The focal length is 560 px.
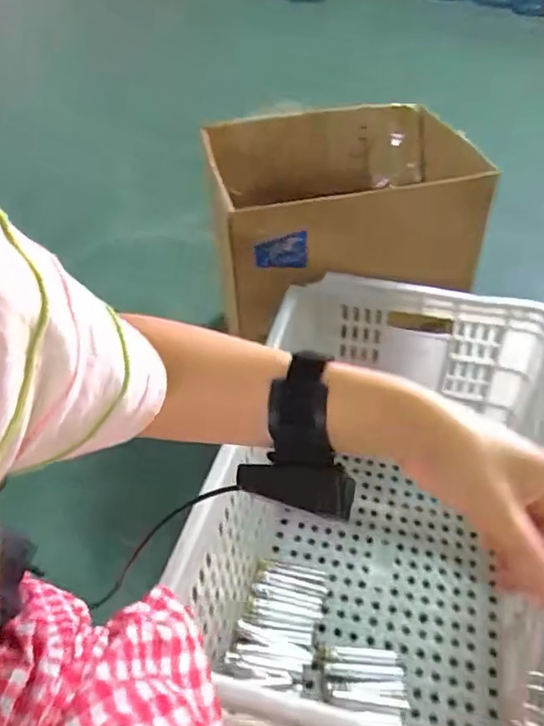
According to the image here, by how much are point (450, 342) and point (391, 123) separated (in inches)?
15.18

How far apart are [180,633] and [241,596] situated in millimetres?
279

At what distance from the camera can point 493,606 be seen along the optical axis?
0.702 meters

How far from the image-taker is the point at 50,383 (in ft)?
0.645

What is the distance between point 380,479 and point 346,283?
11.90 inches

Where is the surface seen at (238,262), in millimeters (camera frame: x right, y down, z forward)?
(-50, -158, 870)

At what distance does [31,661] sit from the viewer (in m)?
0.344

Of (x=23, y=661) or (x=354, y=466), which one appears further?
(x=354, y=466)

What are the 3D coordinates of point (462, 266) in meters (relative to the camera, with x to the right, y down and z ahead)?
(0.344, -0.174, 0.989)

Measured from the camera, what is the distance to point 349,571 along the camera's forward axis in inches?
29.68

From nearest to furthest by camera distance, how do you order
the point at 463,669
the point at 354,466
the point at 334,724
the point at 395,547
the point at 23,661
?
the point at 23,661
the point at 334,724
the point at 463,669
the point at 395,547
the point at 354,466

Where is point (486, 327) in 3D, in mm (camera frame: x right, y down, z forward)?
(288, -48, 739)

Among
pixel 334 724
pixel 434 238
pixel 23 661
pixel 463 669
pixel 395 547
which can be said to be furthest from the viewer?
pixel 434 238

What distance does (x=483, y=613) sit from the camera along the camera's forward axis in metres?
0.700

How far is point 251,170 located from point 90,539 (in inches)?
24.50

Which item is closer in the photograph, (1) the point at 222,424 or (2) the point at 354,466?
(1) the point at 222,424

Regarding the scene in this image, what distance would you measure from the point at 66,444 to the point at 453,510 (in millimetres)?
696

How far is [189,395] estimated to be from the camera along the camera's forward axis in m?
0.358

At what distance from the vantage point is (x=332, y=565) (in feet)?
2.490

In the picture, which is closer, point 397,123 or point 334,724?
point 334,724

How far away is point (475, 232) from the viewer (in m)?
0.914

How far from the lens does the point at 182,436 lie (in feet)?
1.229

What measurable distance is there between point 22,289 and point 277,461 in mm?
204
